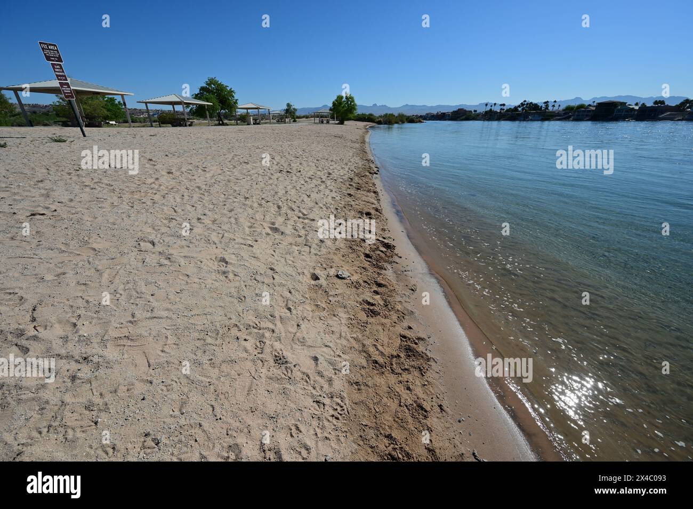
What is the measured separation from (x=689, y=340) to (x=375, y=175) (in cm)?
1356

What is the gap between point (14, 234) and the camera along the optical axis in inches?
188

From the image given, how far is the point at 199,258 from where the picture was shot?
4.89 metres

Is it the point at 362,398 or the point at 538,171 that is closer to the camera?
the point at 362,398

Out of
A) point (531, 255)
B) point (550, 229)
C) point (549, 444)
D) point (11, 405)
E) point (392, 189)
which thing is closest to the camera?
point (11, 405)

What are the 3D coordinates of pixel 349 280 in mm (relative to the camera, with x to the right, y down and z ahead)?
(58, 523, 5344)

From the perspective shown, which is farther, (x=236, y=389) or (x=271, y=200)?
(x=271, y=200)

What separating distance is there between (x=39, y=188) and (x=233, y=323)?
7.17 m

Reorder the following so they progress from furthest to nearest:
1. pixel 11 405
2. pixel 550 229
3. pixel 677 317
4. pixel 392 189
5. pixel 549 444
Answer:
pixel 392 189 > pixel 550 229 > pixel 677 317 > pixel 549 444 > pixel 11 405

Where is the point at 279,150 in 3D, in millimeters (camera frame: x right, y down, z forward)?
(-3993, -6171, 15961)

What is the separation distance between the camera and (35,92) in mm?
19562

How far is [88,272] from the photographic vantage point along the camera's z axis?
4.11 meters

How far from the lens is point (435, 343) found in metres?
4.52

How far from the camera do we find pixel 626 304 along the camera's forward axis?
5664 millimetres

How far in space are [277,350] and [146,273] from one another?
2619 mm

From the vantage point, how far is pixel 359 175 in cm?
1380

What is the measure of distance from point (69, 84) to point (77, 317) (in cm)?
1459

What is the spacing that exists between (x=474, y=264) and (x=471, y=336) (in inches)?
110

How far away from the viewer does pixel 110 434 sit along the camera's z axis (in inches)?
91.7

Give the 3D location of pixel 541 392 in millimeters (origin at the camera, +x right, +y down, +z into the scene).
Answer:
(2855, 2022, 3939)

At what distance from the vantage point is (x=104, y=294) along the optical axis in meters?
3.78

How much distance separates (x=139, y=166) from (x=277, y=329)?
919cm
